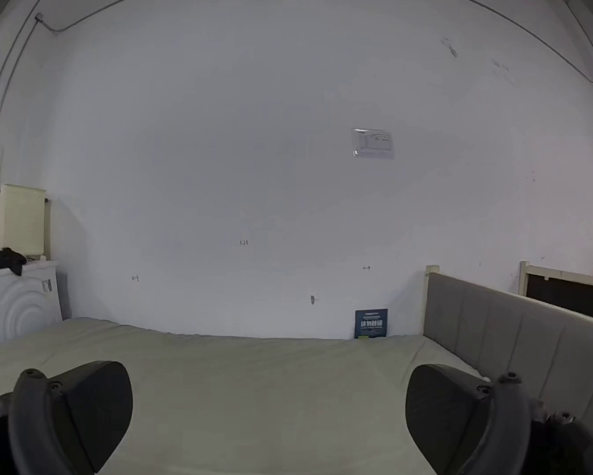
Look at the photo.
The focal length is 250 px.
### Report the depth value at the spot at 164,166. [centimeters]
120.2 cm

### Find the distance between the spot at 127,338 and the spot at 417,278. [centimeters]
148.6 cm

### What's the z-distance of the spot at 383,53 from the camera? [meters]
1.235 m

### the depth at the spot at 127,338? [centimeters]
93.9 cm

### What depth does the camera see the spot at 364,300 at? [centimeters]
122.5 cm

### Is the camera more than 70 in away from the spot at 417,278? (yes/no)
no

